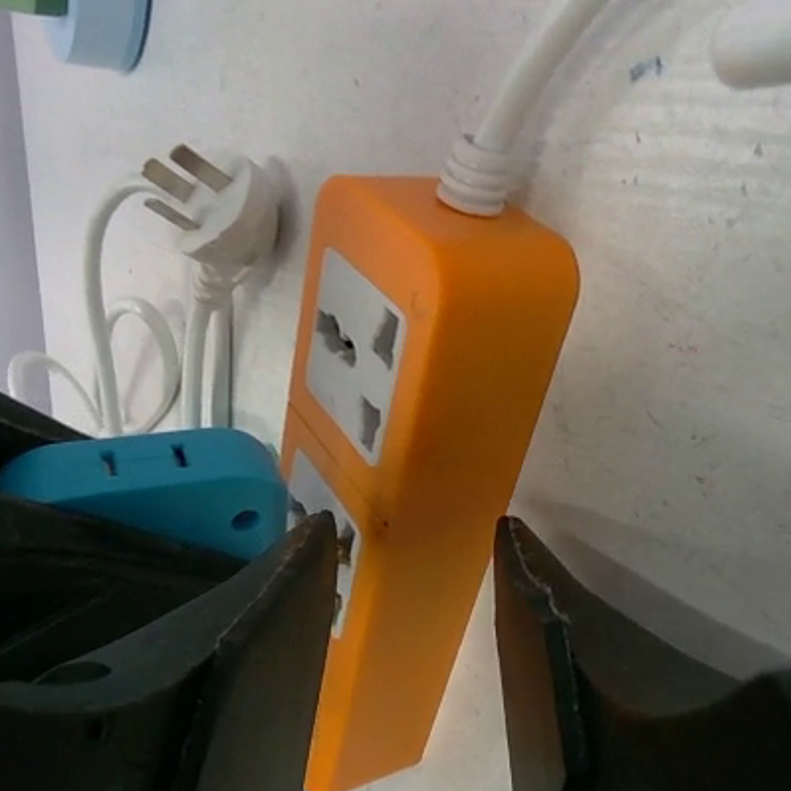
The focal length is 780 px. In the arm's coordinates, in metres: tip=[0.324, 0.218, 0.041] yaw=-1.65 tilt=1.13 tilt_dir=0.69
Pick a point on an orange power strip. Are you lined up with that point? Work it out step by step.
Orange power strip: pixel (435, 308)
Going straight down, the gripper lands at: (436, 529)
Offset right in the image ≈ 0.014 m
Offset up in the image ≈ 0.042 m
Image right, in the arm's axes = (cos(yaw), sin(yaw)) = (cos(-1.65), sin(-1.65)) = (-0.079, -0.997)
Image up, in the arm's axes = (-sin(yaw), cos(yaw)) = (0.997, -0.079)
Move = offset right × image right + offset up × image up = 0.014 × (-0.079, -0.997) + 0.042 × (0.997, -0.079) = (0.041, -0.017) m
Target = tip + move = (0.324, 0.218) + (0.041, -0.017) = (0.365, 0.201) m
Length of the move = √(0.041² + (-0.017)²) = 0.044 m
Lined up (within 0.02 m)? 0.044 ≥ 0.02, so no
